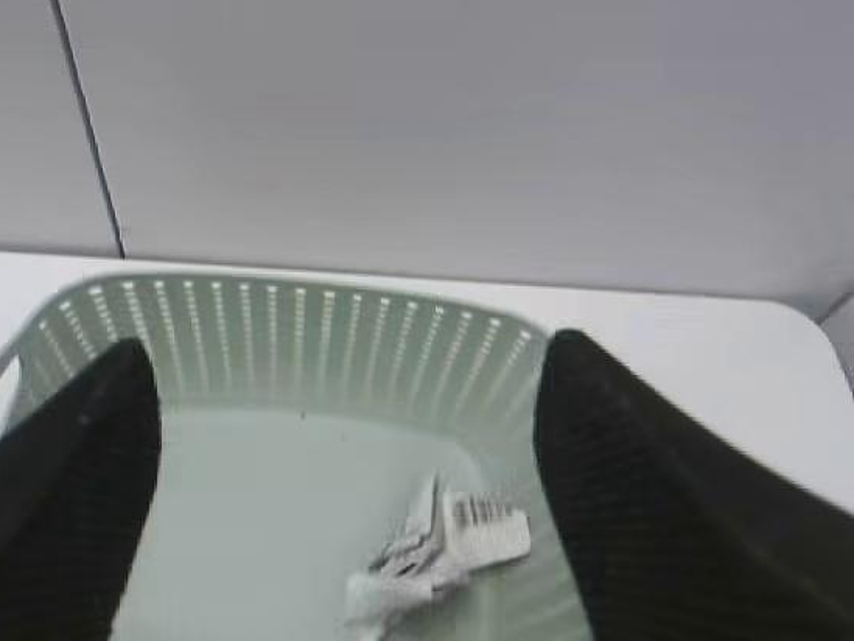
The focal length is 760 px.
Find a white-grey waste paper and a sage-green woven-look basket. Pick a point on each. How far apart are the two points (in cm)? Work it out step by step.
White-grey waste paper: pixel (455, 535), depth ≈ 27.9 cm
Sage-green woven-look basket: pixel (403, 383), depth ≈ 32.0 cm
Difference in the image plane ≈ 5.0 cm
Depth difference = 32.0 - 27.9 = 4.1 cm
Total distance = √(difference in the image plane² + depth difference²) = √(5.0² + 4.1²) = 6.5 cm
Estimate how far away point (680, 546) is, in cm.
7.8
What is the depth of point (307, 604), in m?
0.288
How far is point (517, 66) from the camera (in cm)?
29.9
